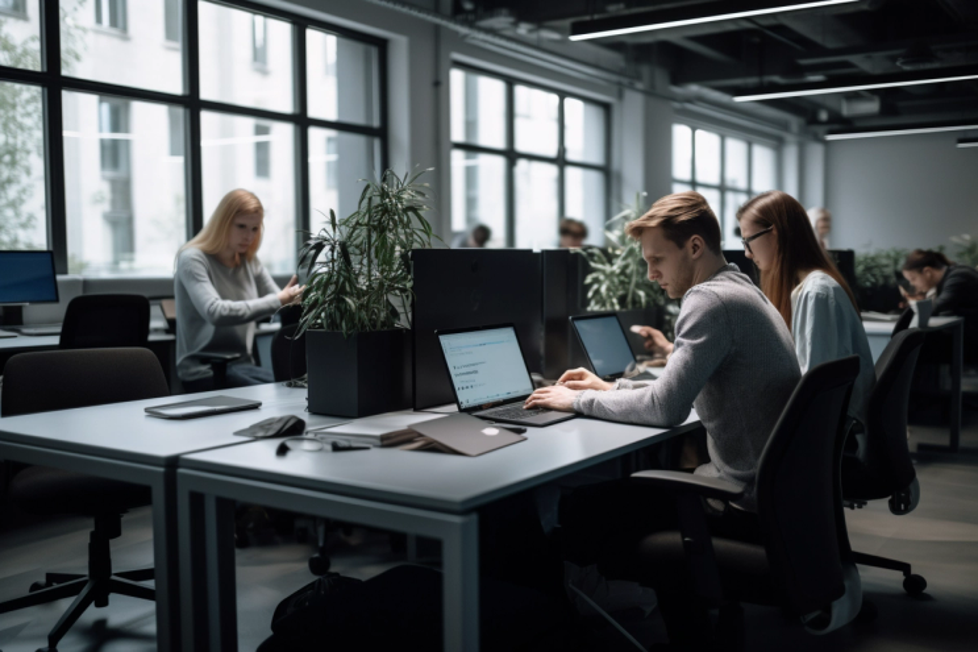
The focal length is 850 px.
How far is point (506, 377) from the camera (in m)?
2.309
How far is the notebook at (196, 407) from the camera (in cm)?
225.5
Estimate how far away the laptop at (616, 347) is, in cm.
297.9
